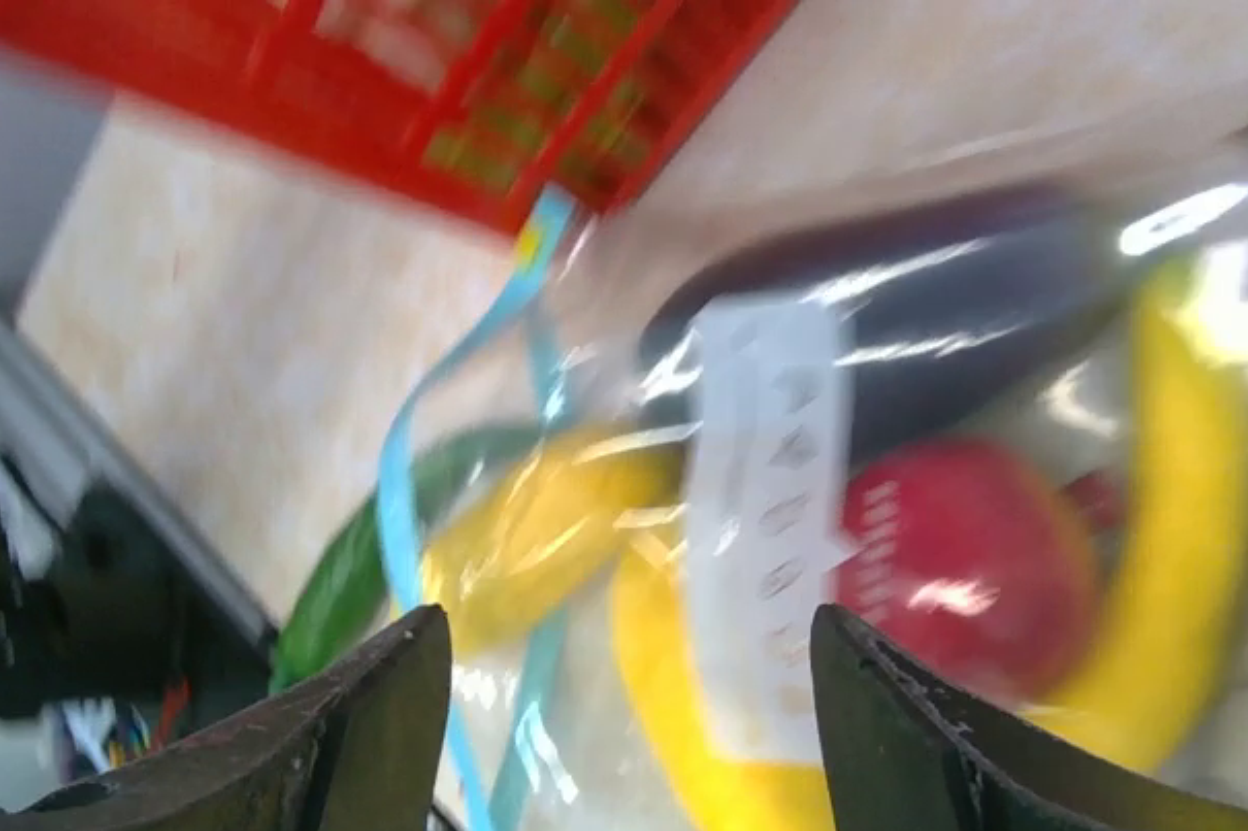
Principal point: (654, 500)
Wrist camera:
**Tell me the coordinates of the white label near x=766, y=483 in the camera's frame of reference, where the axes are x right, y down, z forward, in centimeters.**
(2.8, -0.4, 22.1)

